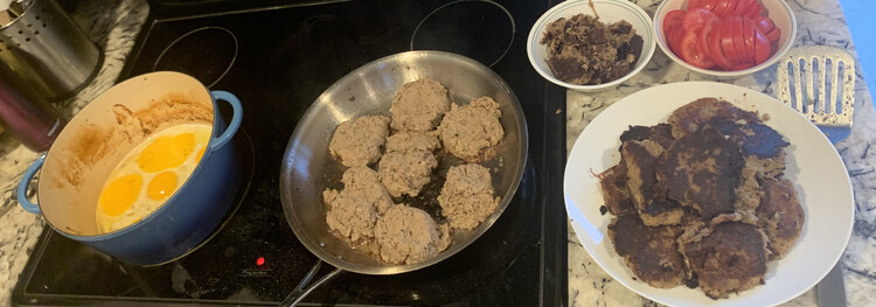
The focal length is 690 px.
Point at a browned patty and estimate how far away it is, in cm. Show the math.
Pixel: (702, 172)
Opposite edges: (680, 139), (730, 213)
Apparent size = sqrt((730 - 680)^2 + (213 - 139)^2) = 89 px
Real size: about 8.7 cm
Distance from the camera = focal length * real size / apparent size = 690 * 8.7 / 89 = 67.4 cm
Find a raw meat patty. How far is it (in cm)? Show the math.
Pixel: (409, 236)
Opposite edges: (374, 232), (450, 239)
Apparent size = sqrt((450 - 374)^2 + (239 - 232)^2) = 76 px
Real size: about 8.4 cm
Distance from the camera = focal length * real size / apparent size = 690 * 8.4 / 76 = 76.3 cm
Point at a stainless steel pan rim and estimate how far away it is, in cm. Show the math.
Pixel: (379, 103)
Opposite edges: (283, 206), (502, 82)
Apparent size = sqrt((502 - 283)^2 + (206 - 82)^2) = 252 px
Real size: about 32.3 cm
Distance from the camera = focal length * real size / apparent size = 690 * 32.3 / 252 = 88.4 cm
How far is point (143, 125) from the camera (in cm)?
93.7
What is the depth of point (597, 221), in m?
0.718
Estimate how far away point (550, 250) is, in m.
0.754
